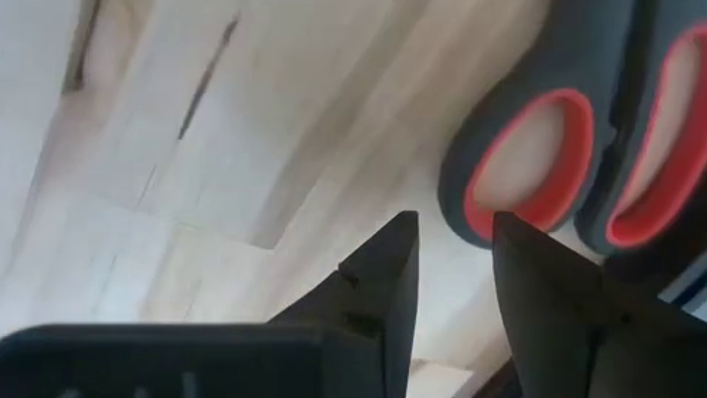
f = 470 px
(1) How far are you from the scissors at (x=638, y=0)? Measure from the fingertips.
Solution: Estimated at 2.5 inches.
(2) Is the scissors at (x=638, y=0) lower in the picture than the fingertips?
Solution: No.
